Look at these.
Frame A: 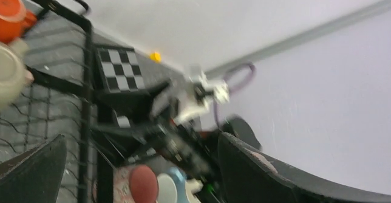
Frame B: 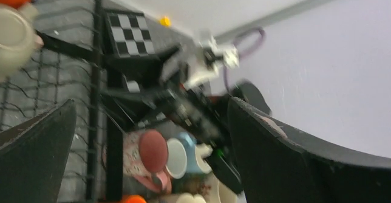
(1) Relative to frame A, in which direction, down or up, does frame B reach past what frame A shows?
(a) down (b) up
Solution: (a)
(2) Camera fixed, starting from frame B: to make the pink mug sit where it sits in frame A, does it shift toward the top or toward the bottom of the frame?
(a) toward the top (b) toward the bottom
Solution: (b)
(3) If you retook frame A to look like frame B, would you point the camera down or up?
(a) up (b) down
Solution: (b)
